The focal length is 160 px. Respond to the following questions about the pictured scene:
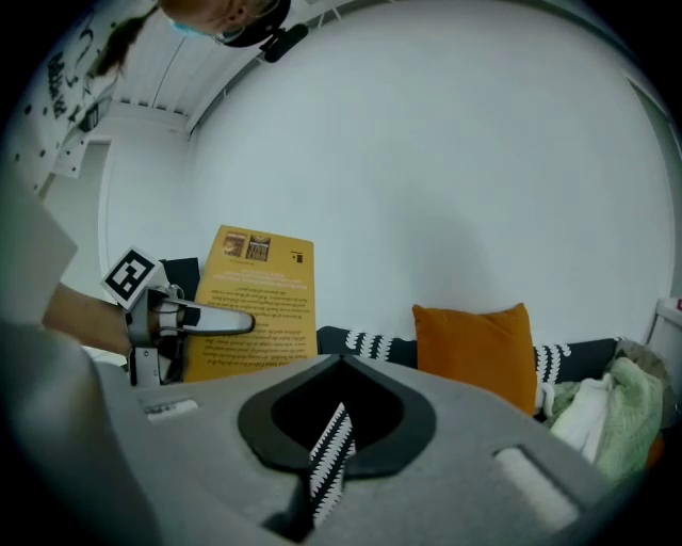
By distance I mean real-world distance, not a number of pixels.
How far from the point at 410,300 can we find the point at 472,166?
0.483 meters

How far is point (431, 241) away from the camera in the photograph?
0.469 m

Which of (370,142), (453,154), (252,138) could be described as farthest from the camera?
(252,138)

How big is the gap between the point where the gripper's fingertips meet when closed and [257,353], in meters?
0.137

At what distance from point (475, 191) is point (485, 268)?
23.8 cm

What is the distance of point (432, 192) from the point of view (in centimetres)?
44.0

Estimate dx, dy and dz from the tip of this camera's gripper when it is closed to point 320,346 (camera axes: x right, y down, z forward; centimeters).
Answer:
(-8.5, 25.2, 55.8)

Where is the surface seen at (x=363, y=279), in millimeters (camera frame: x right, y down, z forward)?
(83, 17, 595)

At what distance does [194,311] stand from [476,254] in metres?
0.646

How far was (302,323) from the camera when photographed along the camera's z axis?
0.224m

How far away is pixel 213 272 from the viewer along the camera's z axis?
19.4cm

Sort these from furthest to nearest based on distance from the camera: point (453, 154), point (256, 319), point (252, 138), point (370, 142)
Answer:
1. point (252, 138)
2. point (370, 142)
3. point (453, 154)
4. point (256, 319)

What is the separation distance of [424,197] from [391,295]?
13.66 inches

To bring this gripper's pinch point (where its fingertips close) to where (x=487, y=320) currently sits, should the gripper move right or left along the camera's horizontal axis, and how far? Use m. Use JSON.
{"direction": "right", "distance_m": 0.405}

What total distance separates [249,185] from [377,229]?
813 mm

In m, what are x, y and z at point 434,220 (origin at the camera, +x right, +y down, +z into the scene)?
(0.291, -0.174, 0.453)

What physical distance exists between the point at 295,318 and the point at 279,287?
5.2 cm

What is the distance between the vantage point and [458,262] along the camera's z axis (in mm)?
438

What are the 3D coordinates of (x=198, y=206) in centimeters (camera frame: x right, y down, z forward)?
(-141.6, -68.7, 122.2)

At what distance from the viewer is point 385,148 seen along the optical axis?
474 millimetres

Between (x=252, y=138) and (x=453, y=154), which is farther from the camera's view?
(x=252, y=138)

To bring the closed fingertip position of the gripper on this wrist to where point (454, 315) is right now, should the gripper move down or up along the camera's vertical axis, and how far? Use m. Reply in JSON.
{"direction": "down", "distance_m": 0.056}

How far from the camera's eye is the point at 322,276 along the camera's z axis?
67.7 cm

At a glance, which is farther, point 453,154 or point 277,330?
point 453,154

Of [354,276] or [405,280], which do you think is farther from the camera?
[354,276]

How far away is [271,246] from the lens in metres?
0.251

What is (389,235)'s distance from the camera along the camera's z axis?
20.71 inches
